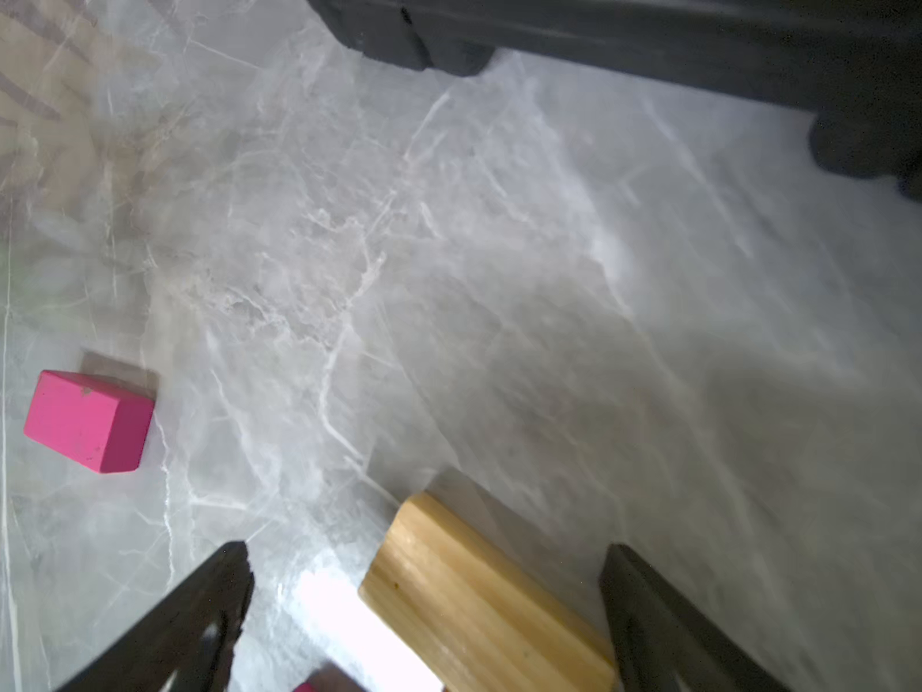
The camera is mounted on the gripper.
Vertically, in the tool's frame, how far is it from the tool tip's line to the grainy wooden block at pixel [476, 612]? Tell me briefly.
Move 9 mm down.
How far is the grainy wooden block at pixel [476, 612] laterally from where the fingertips are? Tell me briefly.
11 mm to the right.
